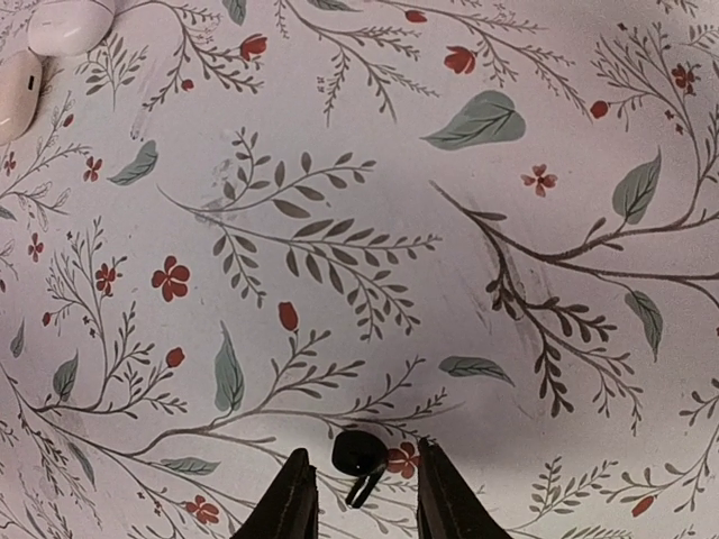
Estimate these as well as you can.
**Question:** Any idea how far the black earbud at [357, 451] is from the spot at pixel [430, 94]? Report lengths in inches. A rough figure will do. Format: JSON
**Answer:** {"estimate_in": 5}

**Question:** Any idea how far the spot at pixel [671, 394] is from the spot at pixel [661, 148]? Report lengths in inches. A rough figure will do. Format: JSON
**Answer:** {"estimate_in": 4}

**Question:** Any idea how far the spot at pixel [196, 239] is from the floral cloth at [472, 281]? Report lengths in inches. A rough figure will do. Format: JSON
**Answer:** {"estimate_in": 4}

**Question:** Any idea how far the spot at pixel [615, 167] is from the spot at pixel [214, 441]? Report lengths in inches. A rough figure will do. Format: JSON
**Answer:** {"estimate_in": 7}

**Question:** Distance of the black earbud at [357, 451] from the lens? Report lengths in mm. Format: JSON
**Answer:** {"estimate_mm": 110}

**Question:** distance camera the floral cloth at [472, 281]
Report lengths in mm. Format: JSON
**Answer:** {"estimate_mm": 115}

